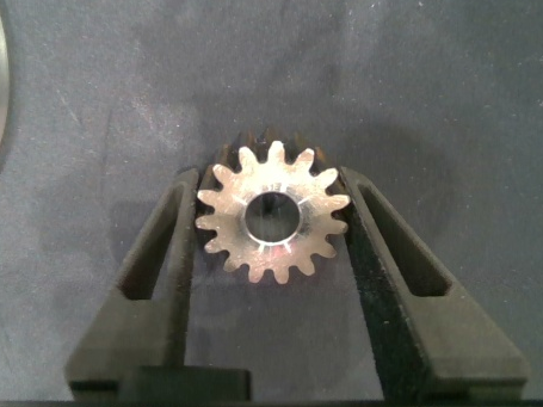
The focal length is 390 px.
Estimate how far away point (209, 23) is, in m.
0.11
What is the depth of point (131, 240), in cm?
13.8
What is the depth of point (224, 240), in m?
0.11
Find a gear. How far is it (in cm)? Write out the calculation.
Position in the image: (271, 221)
Endpoints: (268, 269), (278, 141)
Apparent size = sqrt((278 - 268)^2 + (269 - 141)^2) = 128 px
Physical size: about 3.5 cm
Depth = focal length * physical size / apparent size = 390 * 3.5 / 128 = 10.7 cm
